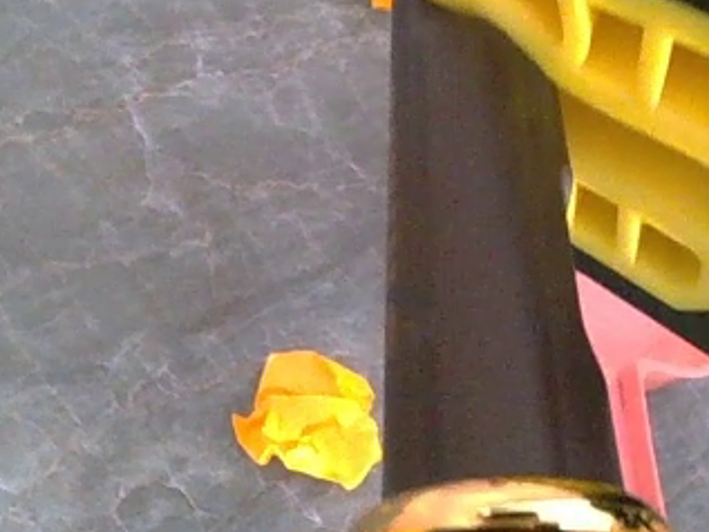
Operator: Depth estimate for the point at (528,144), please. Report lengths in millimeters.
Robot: 96
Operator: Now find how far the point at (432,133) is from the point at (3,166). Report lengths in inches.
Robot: 9.5
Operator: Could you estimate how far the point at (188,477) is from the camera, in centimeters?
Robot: 28.4
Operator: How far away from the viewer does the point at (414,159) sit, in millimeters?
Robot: 97
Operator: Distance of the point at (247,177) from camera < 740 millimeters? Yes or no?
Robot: Yes.
